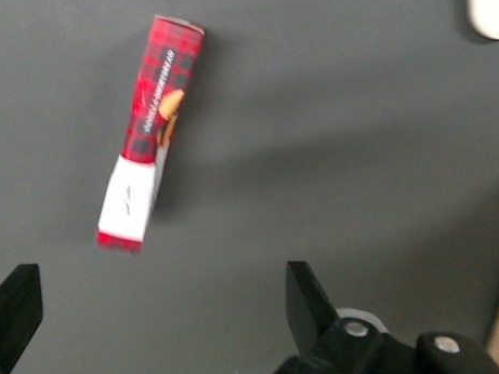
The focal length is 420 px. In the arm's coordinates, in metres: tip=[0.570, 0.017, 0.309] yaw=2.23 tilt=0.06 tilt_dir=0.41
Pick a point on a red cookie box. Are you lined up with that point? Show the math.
Red cookie box: pixel (150, 135)
Where the gripper would land: (182, 117)
Error right in the picture: about -0.022 m
Error up in the picture: about 0.007 m, after correcting for the viewing angle (in raw pixels, the point is below the landing spot)
Picture right, in the arm's axes = (cos(yaw), sin(yaw)) = (cos(2.23), sin(2.23)) = (-0.612, 0.790)
Picture up, in the arm's axes = (-sin(yaw), cos(yaw)) = (-0.790, -0.612)
Move = error right * picture right + error up * picture up = -0.022 * (-0.612, 0.790) + 0.007 * (-0.790, -0.612) = (0.008, -0.022) m
Target = tip + move = (0.570, 0.017) + (0.008, -0.022) = (0.578, -0.005) m
Distance to move = sqrt(0.008^2 + (-0.022)^2) = 0.023 m
Lined up (within 0.02 m)? 0.023 >= 0.02, so no
